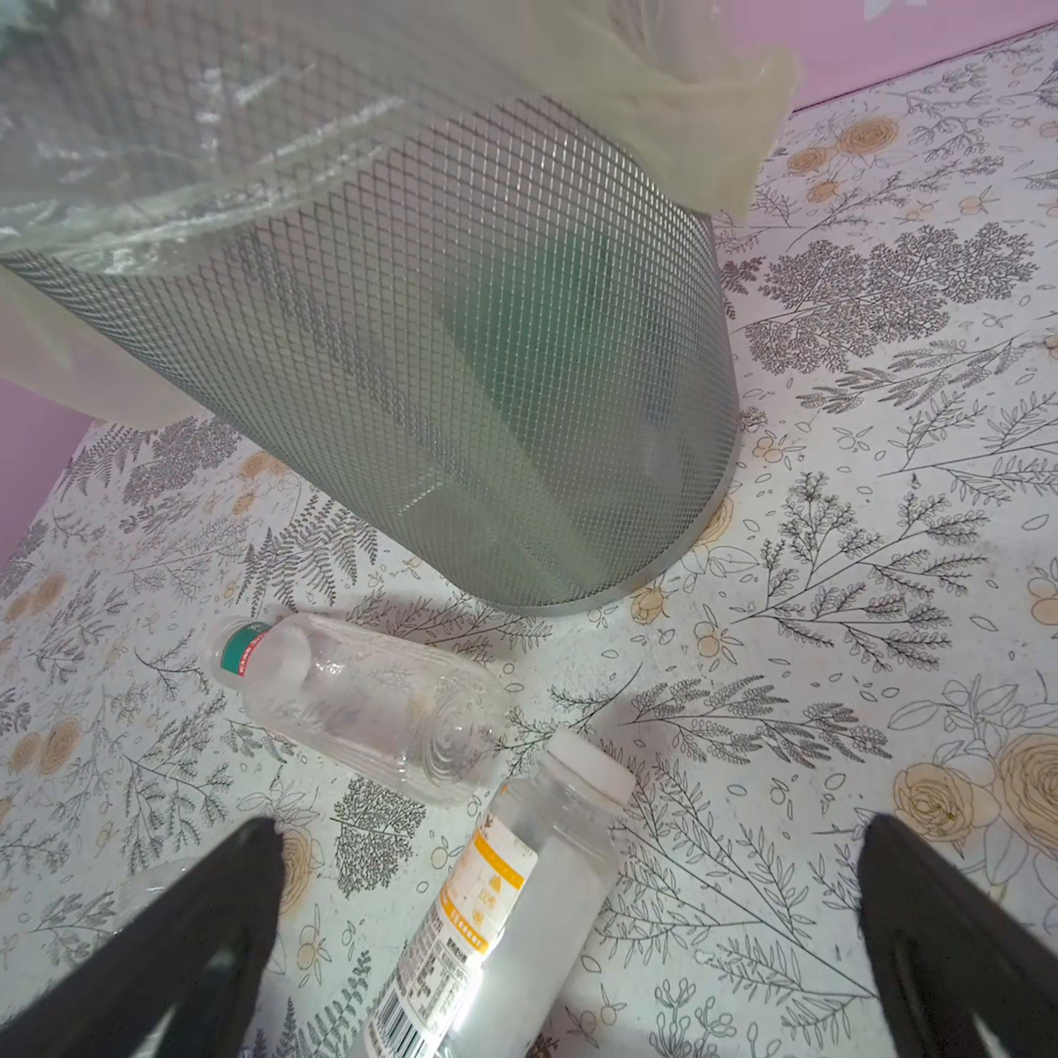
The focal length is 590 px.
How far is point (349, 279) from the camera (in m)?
0.148
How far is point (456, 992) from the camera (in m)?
0.211
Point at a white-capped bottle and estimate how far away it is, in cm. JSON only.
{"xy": [489, 957], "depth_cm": 21.4}
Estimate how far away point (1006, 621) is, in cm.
25.0
